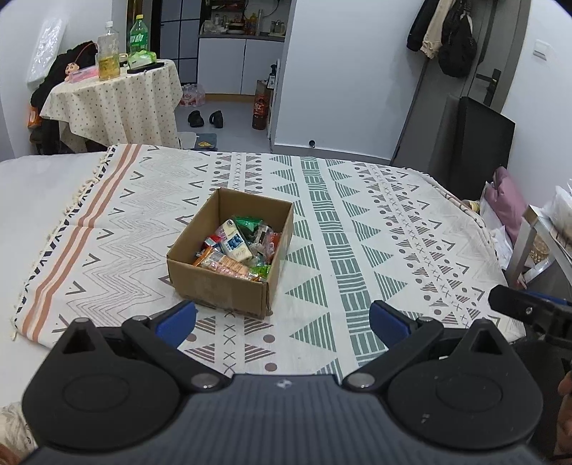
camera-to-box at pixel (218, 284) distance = 354 millimeters.
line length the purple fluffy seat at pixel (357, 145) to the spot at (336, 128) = Not found.
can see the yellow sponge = False.
